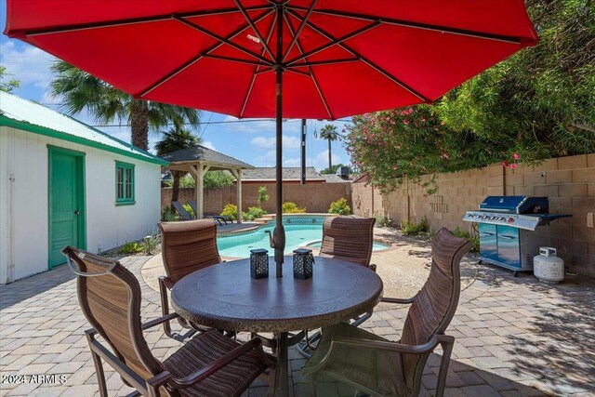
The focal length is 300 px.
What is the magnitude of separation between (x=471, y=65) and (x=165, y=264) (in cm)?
296

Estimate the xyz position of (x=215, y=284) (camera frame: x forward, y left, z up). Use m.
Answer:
(1.93, 0.53, -0.55)

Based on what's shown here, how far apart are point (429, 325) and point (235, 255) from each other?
7.36m

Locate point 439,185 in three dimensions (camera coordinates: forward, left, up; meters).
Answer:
(8.61, -4.05, 0.37)

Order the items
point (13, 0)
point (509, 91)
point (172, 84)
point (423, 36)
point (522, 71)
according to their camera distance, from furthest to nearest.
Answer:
1. point (509, 91)
2. point (522, 71)
3. point (172, 84)
4. point (423, 36)
5. point (13, 0)

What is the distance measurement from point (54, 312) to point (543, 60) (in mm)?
6387

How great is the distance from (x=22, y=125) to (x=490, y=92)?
6.90 m

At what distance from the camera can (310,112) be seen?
3.40 m

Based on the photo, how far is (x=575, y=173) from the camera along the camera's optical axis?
183 inches

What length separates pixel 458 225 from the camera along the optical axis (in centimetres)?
778

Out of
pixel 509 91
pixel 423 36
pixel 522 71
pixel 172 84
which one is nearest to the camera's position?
pixel 423 36

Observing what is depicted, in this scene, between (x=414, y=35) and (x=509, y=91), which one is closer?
(x=414, y=35)

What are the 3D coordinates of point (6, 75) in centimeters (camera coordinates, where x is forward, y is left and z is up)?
(1551, 1494, 631)

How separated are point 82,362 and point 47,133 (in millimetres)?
4336

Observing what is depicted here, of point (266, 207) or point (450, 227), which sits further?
point (266, 207)

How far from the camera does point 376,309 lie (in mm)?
3553

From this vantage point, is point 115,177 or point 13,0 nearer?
point 13,0

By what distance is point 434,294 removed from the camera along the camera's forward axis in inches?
63.9

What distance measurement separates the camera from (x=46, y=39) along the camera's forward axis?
1.84 m

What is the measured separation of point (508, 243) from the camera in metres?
4.95

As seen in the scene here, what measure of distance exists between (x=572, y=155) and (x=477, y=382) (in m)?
4.44

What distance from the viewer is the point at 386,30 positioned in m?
2.10

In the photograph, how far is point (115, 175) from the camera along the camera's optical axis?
776 cm
